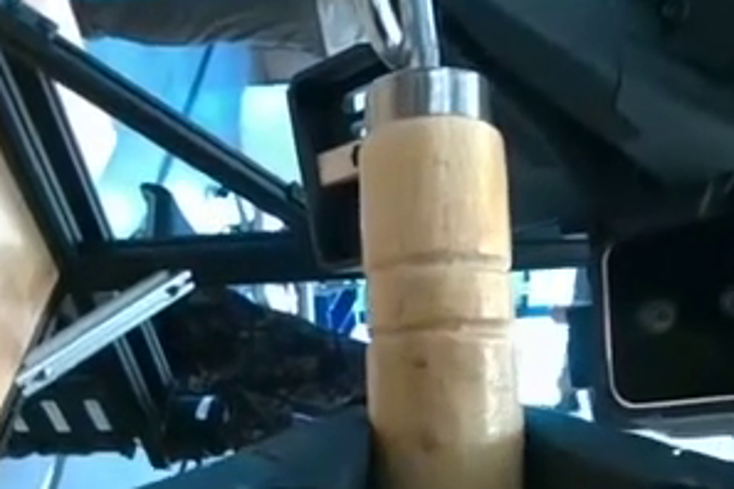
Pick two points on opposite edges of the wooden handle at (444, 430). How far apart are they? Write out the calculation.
Physical span: about 1.7 cm
Opposite edges: (377, 434), (523, 427)
Span in the image = sqrt((523 - 377)^2 + (434 - 427)^2) = 146 px
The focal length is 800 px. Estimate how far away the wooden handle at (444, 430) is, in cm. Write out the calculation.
Distance = focal length * physical span / span in the image = 800 * 1.7 / 146 = 9.3 cm
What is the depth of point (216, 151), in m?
0.569
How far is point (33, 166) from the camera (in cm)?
57.8
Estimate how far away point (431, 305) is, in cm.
9.1
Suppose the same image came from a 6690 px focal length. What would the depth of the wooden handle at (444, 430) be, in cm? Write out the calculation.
Distance = focal length * physical span / span in the image = 6690 * 1.7 / 146 = 77.9 cm
